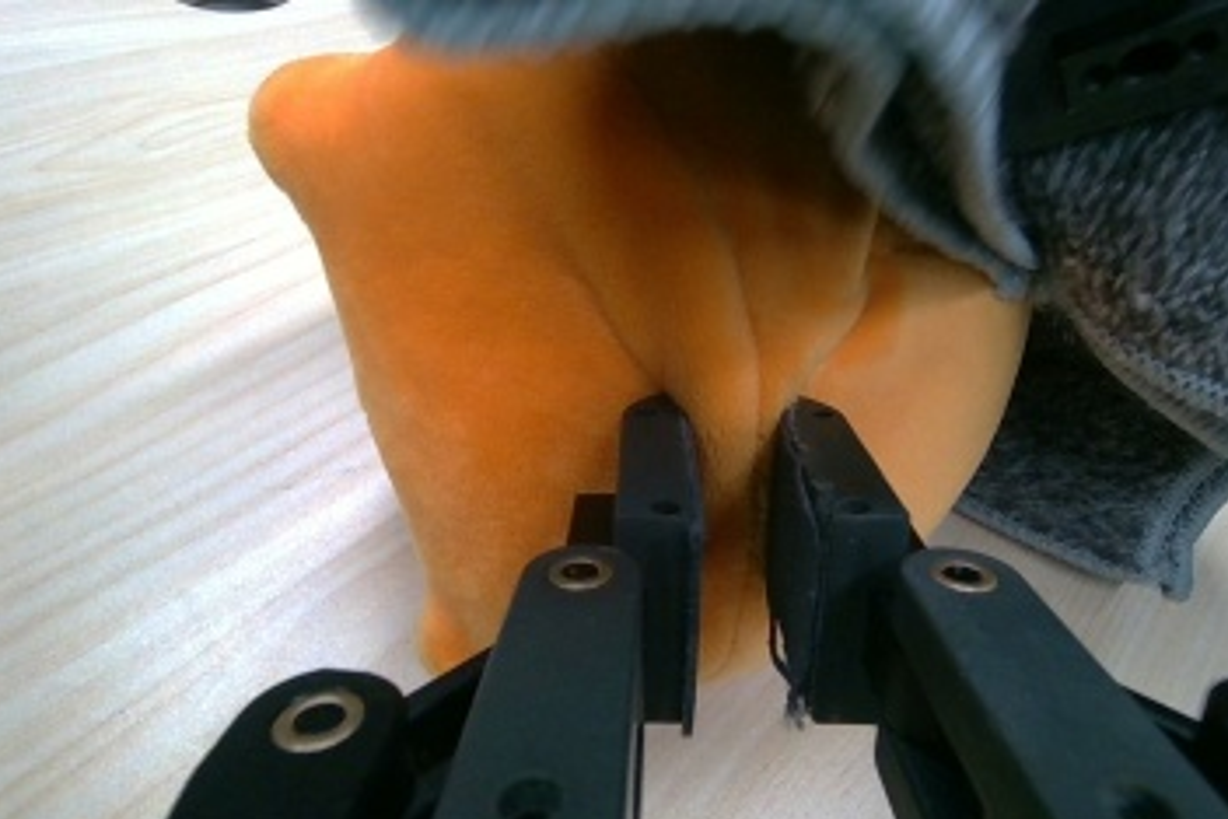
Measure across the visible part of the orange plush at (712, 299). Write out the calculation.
Real size ≈ 8.7 cm
Endpoints: (370, 414), (907, 235)
Size in the image = √((907 - 370)² + (414 - 235)²) = 566 px
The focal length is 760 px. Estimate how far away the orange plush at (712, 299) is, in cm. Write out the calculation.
Distance = focal length · real size / size in the image = 760 · 8.7 / 566 = 11.7 cm
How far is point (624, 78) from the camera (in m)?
0.094
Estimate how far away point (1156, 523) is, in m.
0.180
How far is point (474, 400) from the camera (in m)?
0.112
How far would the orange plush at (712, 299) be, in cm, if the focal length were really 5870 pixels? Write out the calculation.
Distance = focal length · real size / size in the image = 5870 · 8.7 / 566 = 90.2 cm
